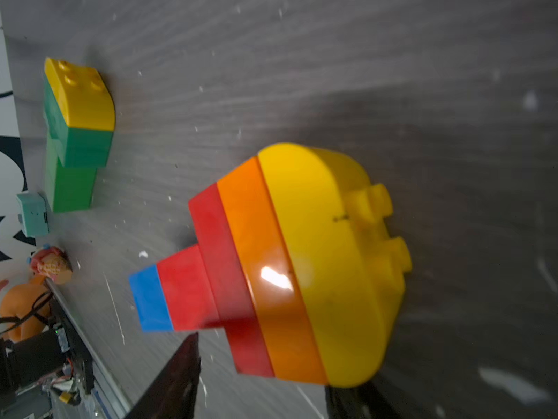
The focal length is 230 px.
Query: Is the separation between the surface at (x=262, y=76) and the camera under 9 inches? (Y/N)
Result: Y
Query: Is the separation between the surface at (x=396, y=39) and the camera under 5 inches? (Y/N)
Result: Y
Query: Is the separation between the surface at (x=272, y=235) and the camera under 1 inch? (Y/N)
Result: N
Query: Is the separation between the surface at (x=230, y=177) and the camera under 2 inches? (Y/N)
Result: N
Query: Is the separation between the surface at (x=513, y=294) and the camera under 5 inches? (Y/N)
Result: Y
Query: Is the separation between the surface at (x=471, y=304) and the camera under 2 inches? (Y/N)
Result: N
